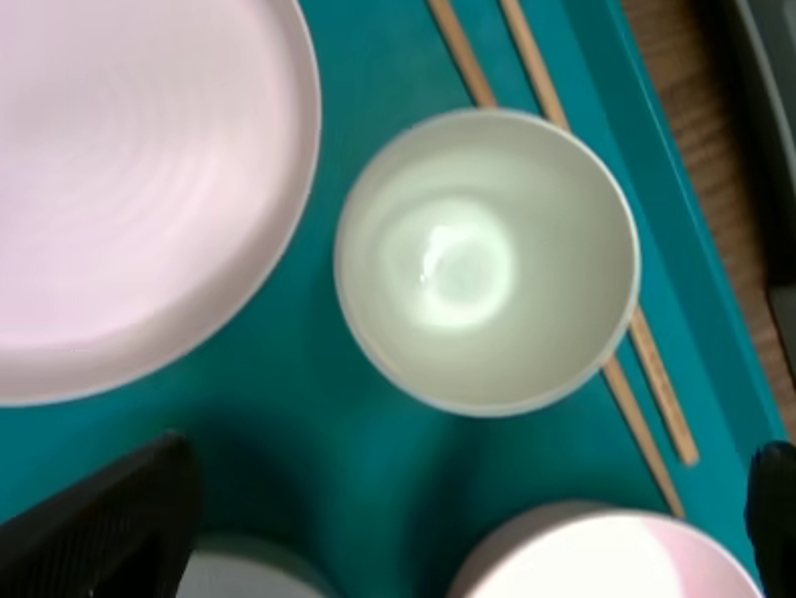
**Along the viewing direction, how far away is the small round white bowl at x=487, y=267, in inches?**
7.7 in.

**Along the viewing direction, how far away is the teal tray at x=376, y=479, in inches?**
9.5 in.

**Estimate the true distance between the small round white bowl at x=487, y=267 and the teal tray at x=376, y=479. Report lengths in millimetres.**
Best guess: 101 mm.

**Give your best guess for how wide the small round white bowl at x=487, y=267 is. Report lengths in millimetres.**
Around 77 mm across.

